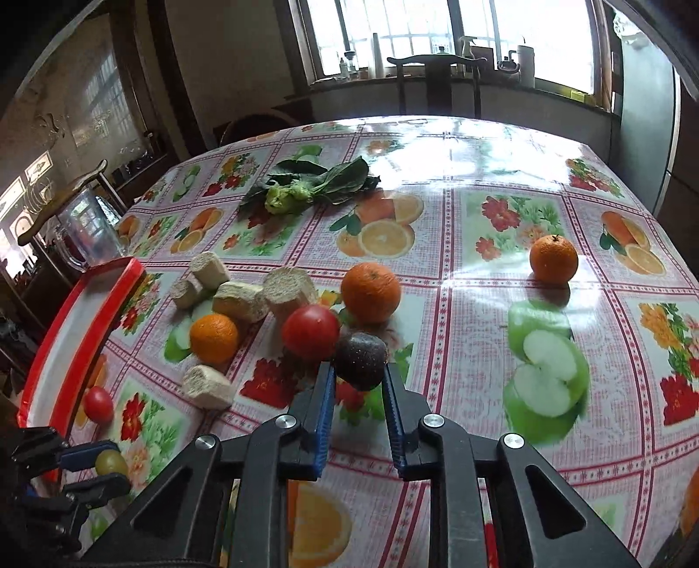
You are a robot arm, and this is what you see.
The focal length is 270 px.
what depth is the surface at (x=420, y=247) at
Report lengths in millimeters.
201 millimeters.
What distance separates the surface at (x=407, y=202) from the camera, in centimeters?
23.4 centimeters.
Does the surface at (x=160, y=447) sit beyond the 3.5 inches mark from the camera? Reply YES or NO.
YES.
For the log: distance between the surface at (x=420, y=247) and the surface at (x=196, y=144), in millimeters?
1918 millimeters.
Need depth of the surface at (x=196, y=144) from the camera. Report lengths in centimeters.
135.8 centimeters.
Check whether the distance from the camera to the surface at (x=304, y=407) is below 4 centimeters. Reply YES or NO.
NO.
